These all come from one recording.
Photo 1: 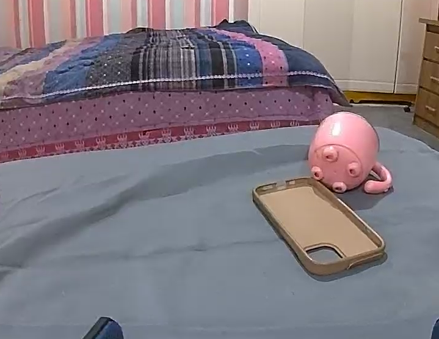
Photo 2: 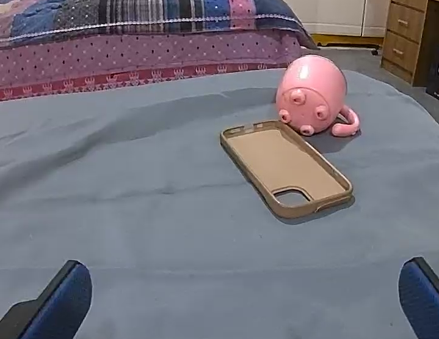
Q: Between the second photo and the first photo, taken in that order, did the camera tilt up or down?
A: Up.
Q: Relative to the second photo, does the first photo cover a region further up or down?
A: Up.
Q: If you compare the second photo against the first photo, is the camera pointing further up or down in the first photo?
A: Up.
